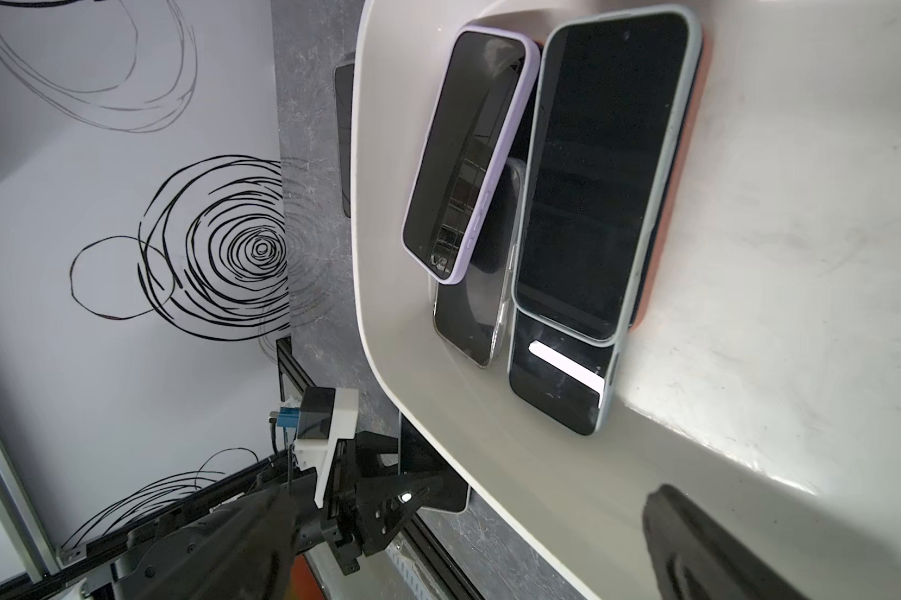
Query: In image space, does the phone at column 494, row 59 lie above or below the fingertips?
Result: above
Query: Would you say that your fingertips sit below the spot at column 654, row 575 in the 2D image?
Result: no
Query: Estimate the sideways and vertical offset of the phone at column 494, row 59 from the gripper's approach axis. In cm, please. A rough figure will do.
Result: right: 1 and up: 11
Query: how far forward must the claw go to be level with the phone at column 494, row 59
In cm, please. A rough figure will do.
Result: 20
